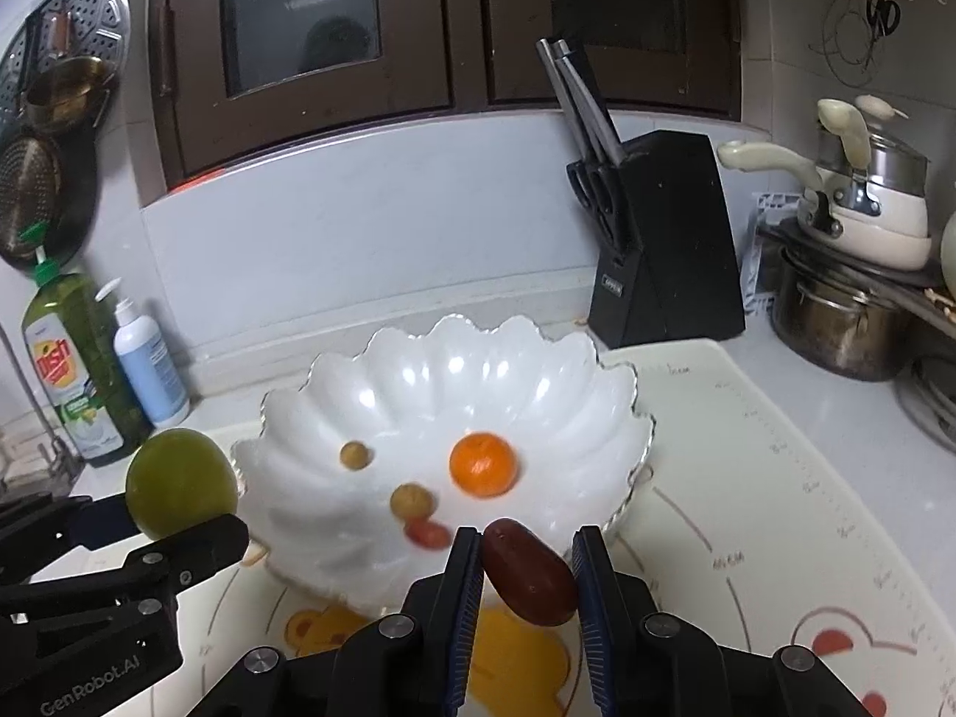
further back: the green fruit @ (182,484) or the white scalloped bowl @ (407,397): the white scalloped bowl
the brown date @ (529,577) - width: 18 millimetres
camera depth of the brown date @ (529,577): 107 millimetres
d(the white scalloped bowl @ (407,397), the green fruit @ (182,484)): 263 millimetres
